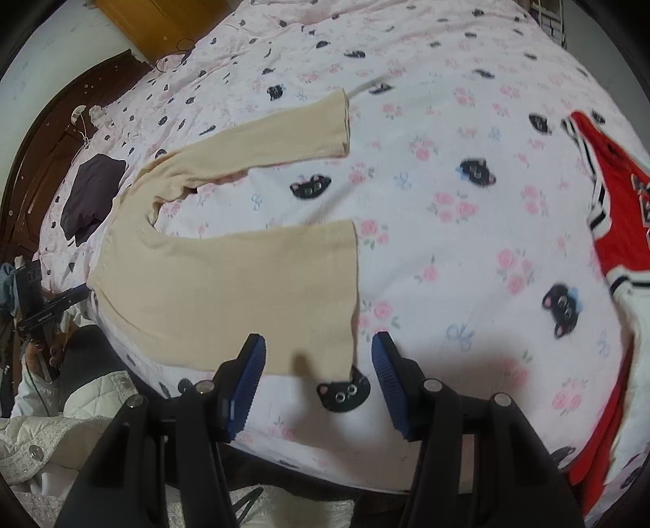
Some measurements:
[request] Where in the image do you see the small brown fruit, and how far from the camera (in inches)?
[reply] I'd need a view that shows the small brown fruit, and this one doesn't.
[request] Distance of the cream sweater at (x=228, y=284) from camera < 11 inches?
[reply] yes
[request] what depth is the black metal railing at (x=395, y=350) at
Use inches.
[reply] There isn't a black metal railing in this view.
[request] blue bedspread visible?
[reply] no
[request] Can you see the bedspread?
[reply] yes
